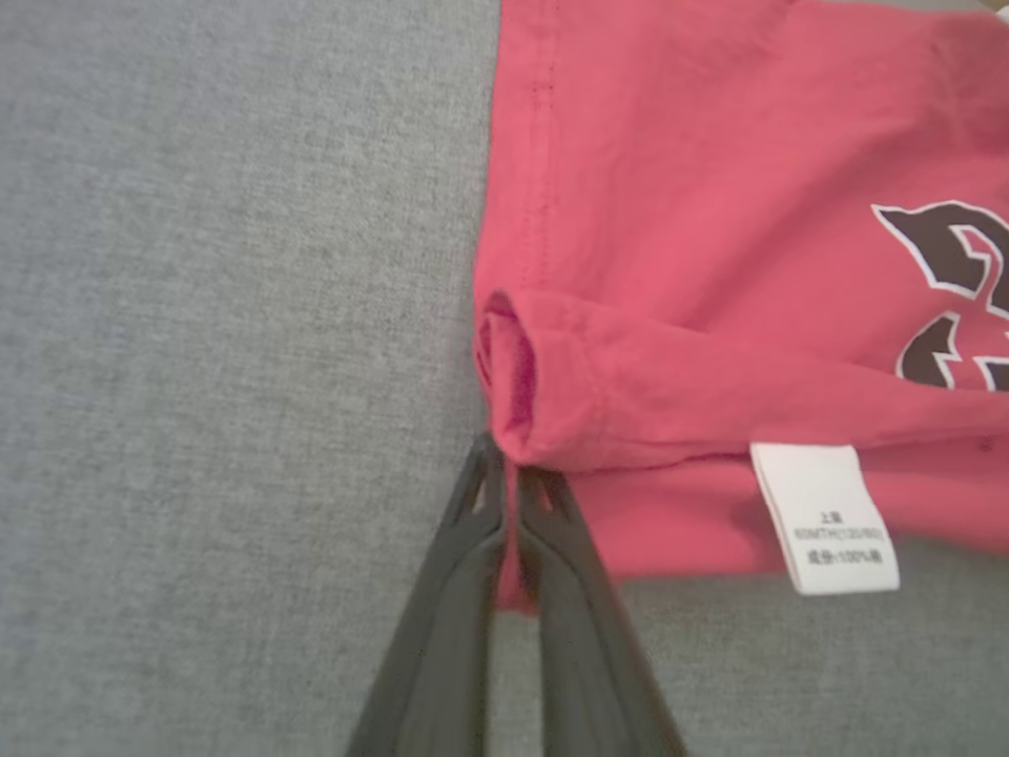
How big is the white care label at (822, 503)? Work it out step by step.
True size ≈ 3.3 cm
Edge pixels: (803, 445), (852, 592)
Apparent size = √((852 - 803)² + (592 - 445)²) = 155 px
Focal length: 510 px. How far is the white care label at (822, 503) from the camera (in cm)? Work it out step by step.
Depth = focal length × true size / apparent size = 510 × 3.3 / 155 = 10.9 cm
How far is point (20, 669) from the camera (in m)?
0.089
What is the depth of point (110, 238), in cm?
10.9
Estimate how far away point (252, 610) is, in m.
0.101
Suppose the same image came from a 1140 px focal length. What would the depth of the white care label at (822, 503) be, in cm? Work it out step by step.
Depth = focal length × true size / apparent size = 1140 × 3.3 / 155 = 24.3 cm
